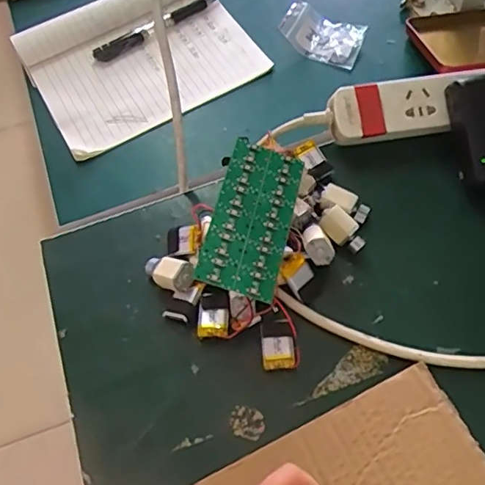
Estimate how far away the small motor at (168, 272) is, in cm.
38.4
